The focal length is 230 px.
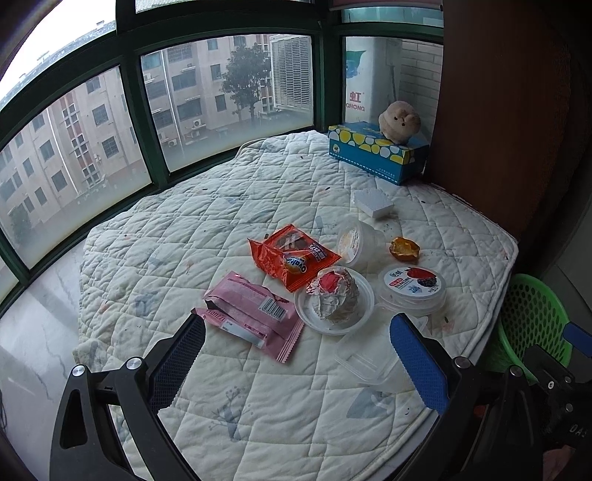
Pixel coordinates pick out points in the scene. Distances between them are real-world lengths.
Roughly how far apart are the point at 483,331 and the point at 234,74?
81.8cm

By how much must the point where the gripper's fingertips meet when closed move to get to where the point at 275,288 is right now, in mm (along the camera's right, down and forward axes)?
(-27, 15, 170)

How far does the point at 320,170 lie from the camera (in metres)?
0.530

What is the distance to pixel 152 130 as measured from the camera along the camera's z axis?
44.4 centimetres

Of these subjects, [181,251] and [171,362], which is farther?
[181,251]

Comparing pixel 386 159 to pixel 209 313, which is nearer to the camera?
pixel 209 313

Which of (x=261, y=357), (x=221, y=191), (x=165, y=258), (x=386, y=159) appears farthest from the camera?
(x=221, y=191)

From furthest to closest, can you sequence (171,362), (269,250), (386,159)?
1. (386,159)
2. (269,250)
3. (171,362)

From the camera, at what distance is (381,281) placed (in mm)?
259

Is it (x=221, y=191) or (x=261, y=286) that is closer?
(x=261, y=286)

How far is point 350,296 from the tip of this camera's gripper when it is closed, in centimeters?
11.8

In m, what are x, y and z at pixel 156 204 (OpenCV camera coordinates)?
(-0.345, -0.117, 0.482)

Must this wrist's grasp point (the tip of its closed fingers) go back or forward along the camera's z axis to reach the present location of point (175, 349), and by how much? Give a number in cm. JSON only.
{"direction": "back", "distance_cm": 5.3}

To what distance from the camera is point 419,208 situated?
40.6 cm

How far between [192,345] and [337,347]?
0.185 metres

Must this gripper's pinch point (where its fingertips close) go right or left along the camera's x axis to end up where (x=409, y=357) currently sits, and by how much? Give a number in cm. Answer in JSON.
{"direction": "right", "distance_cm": 5.2}

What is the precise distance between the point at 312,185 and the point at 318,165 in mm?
111

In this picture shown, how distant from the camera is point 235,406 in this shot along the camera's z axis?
0.194 m

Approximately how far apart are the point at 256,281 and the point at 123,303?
0.230 meters

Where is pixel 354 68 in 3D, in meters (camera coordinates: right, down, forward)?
(0.265, -0.823, 0.751)

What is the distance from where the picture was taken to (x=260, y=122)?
2.162 ft

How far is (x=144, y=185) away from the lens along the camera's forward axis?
1.747 ft

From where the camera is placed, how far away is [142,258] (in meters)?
0.354

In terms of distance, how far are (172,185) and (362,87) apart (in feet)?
2.880

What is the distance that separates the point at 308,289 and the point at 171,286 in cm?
21.3

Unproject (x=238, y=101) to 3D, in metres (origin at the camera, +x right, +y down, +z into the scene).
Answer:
(-0.174, -0.458, 0.572)

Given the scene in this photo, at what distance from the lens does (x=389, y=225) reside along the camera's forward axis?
372 millimetres
